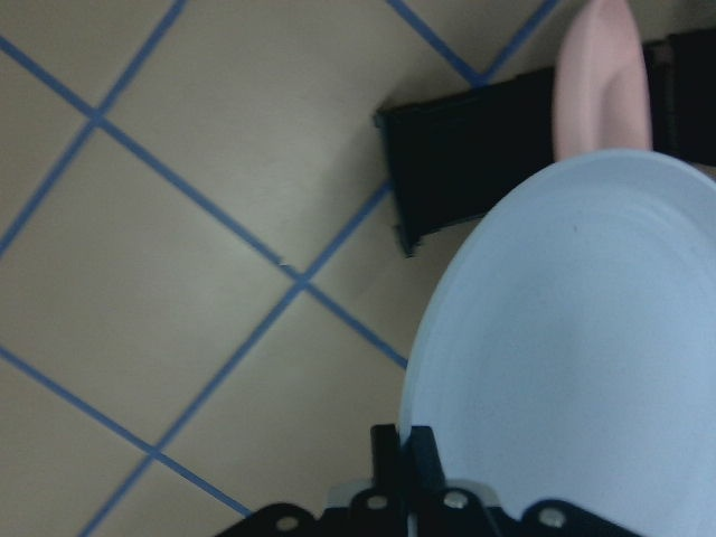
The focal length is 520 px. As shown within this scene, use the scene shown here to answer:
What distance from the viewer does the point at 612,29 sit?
1.216ft

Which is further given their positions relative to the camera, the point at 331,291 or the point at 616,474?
the point at 331,291

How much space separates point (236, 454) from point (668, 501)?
409mm

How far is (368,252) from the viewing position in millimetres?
487

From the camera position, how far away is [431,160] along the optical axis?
42.3 cm

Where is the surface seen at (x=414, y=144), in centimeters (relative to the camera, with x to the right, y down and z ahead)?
(4.3, -10.1, 41.8)

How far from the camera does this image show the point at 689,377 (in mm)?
234

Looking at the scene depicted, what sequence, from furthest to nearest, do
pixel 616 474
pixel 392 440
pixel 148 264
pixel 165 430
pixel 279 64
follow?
pixel 165 430
pixel 148 264
pixel 279 64
pixel 616 474
pixel 392 440

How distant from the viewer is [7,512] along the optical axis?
1.691 feet

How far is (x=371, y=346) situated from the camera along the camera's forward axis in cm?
51.7

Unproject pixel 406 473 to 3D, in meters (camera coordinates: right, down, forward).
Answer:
(0.012, 0.052, 0.133)

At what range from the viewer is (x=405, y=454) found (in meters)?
0.141

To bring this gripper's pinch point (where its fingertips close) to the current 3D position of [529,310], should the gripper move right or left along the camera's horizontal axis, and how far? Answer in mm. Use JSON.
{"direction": "right", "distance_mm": 61}

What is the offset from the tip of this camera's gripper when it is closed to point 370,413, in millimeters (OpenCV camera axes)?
(-2, 91, 381)

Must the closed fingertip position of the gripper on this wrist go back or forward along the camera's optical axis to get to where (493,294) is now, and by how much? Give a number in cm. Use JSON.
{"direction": "forward", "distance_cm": 5.9}

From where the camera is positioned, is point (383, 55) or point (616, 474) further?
point (383, 55)

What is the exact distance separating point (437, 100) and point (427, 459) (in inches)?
13.96

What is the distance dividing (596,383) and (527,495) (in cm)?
5.7

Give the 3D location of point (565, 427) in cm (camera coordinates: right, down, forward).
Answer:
(8.8, 6.8, 22.3)

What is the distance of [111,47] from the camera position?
0.404m

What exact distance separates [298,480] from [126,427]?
0.182 meters

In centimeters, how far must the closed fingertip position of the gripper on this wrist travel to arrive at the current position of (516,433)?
8.2

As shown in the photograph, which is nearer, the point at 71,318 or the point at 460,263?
the point at 460,263

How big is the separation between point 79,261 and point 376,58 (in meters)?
0.308

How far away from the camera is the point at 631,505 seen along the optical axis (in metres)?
0.229

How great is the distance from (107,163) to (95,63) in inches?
3.07

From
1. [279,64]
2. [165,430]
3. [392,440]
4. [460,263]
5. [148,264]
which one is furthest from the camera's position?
[165,430]
